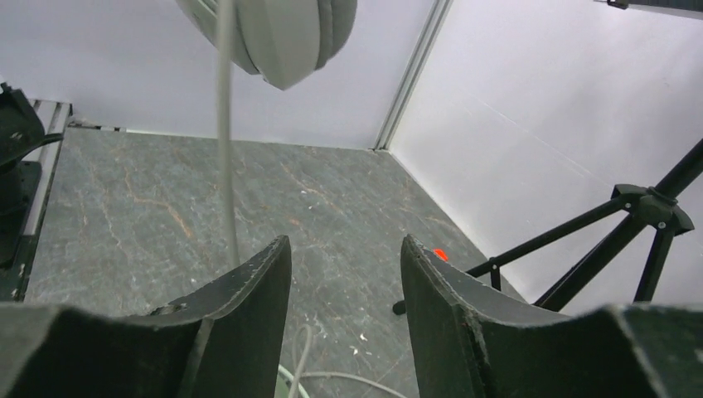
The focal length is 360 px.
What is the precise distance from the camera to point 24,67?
0.611 meters

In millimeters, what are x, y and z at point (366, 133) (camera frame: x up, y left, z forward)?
(189, -48, 1009)

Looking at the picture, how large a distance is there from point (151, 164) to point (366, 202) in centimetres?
39.8

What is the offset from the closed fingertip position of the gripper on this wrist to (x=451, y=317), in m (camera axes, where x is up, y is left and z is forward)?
(-0.008, -0.023, -0.074)

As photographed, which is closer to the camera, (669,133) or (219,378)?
(219,378)

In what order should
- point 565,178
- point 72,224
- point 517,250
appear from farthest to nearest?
point 565,178, point 72,224, point 517,250

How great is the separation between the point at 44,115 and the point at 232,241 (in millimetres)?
428

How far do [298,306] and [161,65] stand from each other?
0.549 meters

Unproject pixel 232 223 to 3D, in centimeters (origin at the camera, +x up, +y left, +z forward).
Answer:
(-3.5, 17.8, 54.3)

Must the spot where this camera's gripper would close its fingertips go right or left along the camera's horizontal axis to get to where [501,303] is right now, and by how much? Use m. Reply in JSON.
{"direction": "right", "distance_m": 0.035}

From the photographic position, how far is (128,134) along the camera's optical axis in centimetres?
65.5

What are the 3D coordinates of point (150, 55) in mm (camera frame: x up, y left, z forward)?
(275, 378, 674)

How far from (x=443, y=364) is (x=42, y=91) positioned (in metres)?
0.838

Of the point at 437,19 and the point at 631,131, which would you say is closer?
the point at 631,131

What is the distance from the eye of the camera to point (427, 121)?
2.954 ft

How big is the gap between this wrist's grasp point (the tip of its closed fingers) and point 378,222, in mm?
544

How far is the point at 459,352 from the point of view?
0.230ft

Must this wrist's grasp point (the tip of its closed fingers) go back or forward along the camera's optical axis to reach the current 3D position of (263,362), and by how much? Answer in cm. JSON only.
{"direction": "back", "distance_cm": 5.1}

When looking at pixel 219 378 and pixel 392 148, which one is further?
pixel 392 148

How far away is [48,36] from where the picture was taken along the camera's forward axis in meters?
0.598

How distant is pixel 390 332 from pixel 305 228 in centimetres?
22.0

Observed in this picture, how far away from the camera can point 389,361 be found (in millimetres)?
448

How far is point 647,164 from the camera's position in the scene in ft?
1.713

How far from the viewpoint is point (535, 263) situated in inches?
25.92

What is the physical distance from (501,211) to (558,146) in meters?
0.162

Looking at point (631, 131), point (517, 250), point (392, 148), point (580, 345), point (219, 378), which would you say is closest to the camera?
point (580, 345)

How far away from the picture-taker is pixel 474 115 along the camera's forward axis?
2.562 ft
